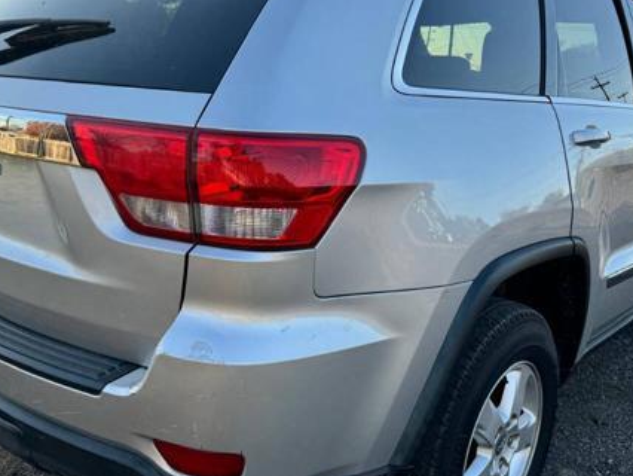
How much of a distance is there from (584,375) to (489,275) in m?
2.06

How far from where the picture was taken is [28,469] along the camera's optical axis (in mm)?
2637

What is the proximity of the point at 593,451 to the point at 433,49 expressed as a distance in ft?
6.20

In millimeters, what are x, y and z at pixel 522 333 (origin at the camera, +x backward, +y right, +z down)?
(-2089, 604, 281)

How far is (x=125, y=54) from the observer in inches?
68.0

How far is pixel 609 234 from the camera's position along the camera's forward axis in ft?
8.62

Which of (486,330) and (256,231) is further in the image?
(486,330)

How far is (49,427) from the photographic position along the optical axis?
5.79 ft

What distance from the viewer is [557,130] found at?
7.32ft

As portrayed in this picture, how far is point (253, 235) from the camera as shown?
149 centimetres

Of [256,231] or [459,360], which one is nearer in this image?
[256,231]

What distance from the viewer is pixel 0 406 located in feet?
6.14

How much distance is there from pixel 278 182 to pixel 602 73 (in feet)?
6.10

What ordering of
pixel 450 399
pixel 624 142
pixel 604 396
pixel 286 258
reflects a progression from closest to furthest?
pixel 286 258 → pixel 450 399 → pixel 624 142 → pixel 604 396

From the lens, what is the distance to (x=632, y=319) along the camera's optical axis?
3266 millimetres

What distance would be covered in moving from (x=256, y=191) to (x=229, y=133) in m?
0.13

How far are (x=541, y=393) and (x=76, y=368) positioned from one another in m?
1.48

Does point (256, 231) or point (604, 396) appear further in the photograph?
point (604, 396)

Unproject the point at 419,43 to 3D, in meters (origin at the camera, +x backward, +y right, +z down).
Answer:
(-1.84, 0.26, -0.50)

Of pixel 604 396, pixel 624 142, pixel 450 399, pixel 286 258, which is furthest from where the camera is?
pixel 604 396

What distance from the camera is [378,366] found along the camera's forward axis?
1637 millimetres

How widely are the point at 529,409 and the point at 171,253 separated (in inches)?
55.5

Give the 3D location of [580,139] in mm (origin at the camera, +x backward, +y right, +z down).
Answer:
(-2316, 854, -320)
